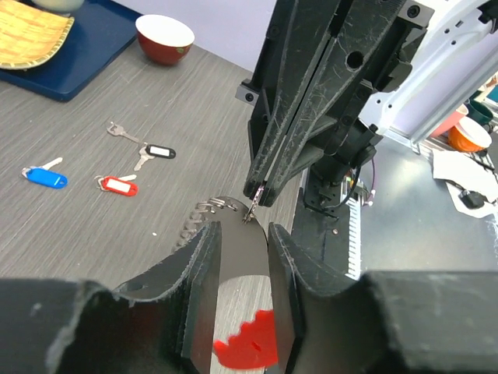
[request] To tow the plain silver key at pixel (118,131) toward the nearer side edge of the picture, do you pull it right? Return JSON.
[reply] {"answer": "no"}
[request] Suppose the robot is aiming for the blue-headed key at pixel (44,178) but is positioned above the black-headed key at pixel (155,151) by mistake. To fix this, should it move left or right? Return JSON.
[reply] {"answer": "left"}
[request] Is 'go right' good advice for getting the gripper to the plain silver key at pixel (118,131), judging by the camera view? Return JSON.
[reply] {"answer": "no"}
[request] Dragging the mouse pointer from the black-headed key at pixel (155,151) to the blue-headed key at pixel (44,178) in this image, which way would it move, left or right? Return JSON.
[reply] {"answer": "left"}
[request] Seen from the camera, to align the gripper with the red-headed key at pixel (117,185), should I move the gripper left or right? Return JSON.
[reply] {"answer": "left"}
